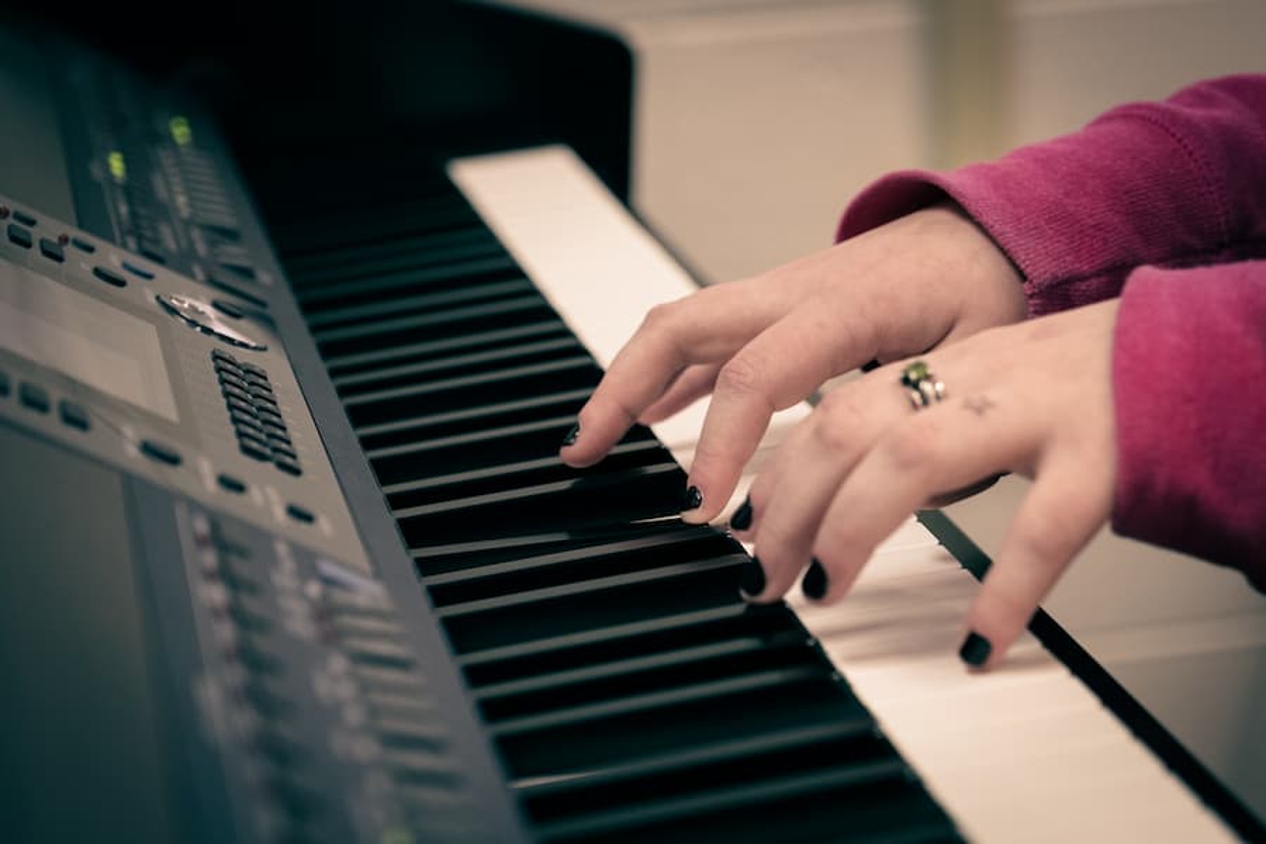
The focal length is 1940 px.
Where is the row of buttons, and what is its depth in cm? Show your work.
Pixel: (255, 412)
Edges: (218, 349), (293, 474)
Span in pixels = √((293 − 218)² + (474 − 349)²) = 146 px
Physical span ≈ 4.1 cm
Depth = focal length × physical span ÷ span in pixels = 1940 × 4.1 ÷ 146 = 54.5 cm
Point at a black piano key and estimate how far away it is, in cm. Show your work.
Pixel: (673, 720)
Edges: (504, 751), (850, 695)
Span in pixels = √((850 − 504)² + (751 − 695)²) = 351 px
Physical span ≈ 8.4 cm
Depth = focal length × physical span ÷ span in pixels = 1940 × 8.4 ÷ 351 = 46.4 cm
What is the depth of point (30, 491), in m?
0.48
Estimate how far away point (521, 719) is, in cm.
46.9
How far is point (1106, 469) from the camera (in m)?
0.48
